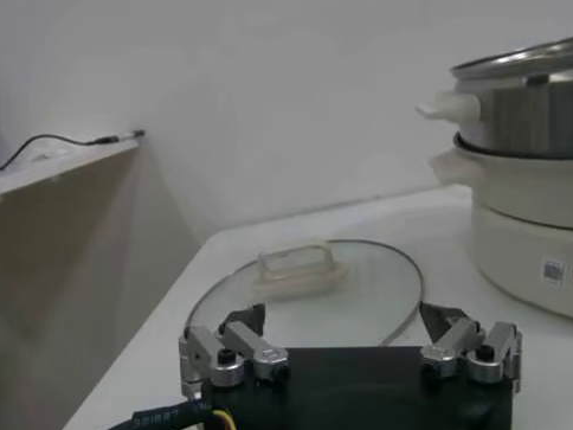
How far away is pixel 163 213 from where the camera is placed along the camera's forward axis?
813 mm

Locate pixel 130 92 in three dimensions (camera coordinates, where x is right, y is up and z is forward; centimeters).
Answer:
(-28.1, 22.2, 73.8)

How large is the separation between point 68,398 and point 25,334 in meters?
0.20

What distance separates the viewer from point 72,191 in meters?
0.82

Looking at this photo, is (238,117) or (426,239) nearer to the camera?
(426,239)

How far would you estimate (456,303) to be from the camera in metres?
0.38

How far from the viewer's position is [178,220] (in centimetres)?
81.4

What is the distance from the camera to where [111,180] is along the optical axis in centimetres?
80.2

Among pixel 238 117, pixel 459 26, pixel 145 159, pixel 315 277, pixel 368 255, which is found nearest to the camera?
pixel 315 277

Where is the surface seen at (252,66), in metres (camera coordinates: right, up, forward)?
(-0.057, 0.259, 0.691)

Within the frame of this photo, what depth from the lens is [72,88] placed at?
0.75 metres

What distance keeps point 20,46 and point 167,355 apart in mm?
644

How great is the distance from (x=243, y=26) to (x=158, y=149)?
0.28 m

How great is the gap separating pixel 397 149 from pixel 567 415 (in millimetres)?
528

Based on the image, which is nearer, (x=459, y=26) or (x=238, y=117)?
(x=459, y=26)

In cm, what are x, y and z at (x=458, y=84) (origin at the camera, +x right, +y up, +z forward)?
(16.3, 12.3, 35.3)

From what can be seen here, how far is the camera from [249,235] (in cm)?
72.9

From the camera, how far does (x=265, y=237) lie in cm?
69.4

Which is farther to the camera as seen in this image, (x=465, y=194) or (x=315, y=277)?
(x=465, y=194)

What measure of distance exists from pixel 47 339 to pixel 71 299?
140 mm

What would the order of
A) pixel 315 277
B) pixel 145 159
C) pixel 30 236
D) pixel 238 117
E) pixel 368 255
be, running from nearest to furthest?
pixel 315 277
pixel 368 255
pixel 238 117
pixel 145 159
pixel 30 236

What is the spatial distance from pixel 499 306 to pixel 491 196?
0.361 ft

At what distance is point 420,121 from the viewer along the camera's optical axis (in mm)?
681
